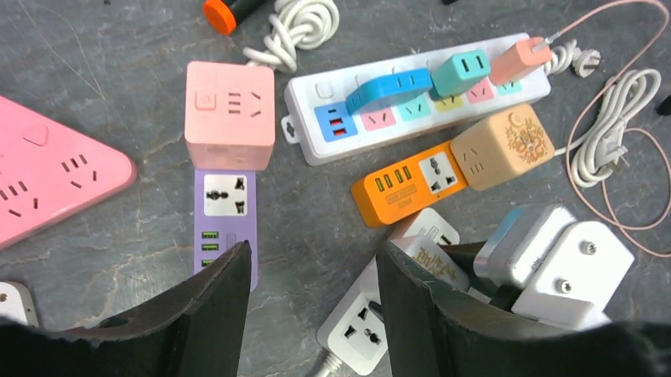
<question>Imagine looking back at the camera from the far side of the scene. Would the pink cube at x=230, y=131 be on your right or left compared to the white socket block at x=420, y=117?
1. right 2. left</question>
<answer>1.</answer>
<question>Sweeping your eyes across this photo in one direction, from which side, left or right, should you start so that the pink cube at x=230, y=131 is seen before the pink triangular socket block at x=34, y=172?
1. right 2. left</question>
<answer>1.</answer>
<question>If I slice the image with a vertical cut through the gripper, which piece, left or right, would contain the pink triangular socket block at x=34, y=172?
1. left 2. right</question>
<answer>1.</answer>
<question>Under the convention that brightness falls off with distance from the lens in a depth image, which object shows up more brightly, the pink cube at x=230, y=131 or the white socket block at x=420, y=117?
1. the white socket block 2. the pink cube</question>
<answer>2.</answer>
